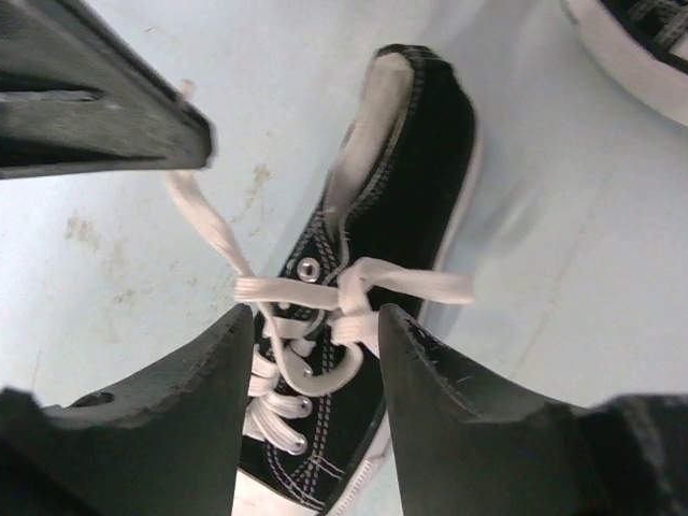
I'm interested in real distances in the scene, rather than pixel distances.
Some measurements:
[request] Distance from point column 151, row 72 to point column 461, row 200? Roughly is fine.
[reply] It's about 13 centimetres.
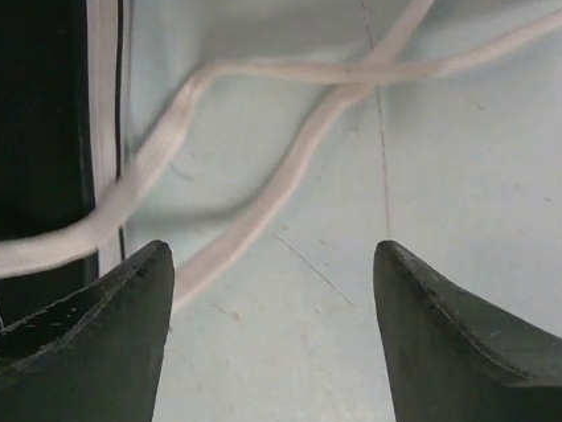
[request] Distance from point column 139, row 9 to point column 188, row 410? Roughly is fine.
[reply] It's about 14 centimetres.
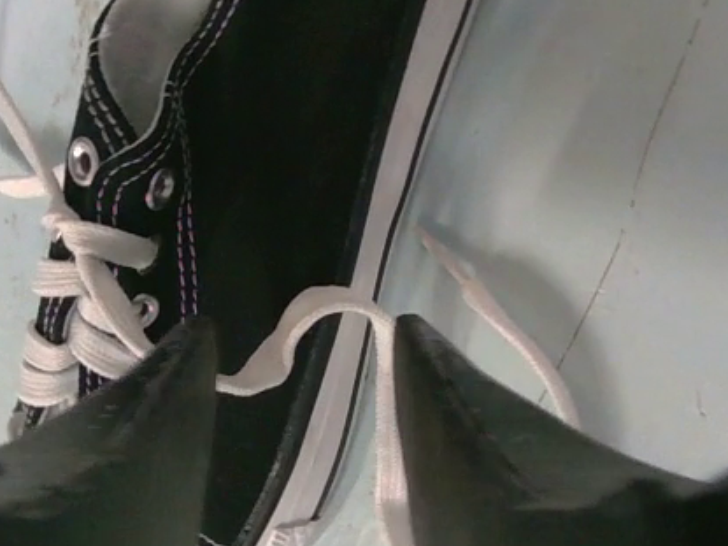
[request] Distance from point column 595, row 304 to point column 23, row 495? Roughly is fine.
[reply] It's about 13 centimetres.
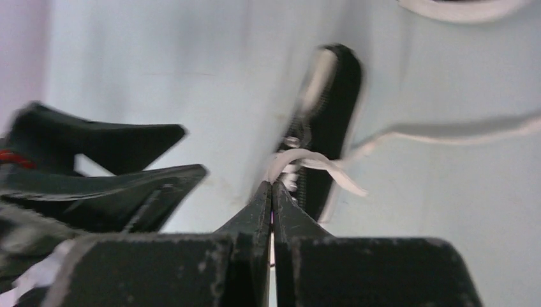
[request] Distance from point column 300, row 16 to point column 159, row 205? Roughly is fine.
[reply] It's about 26 centimetres.
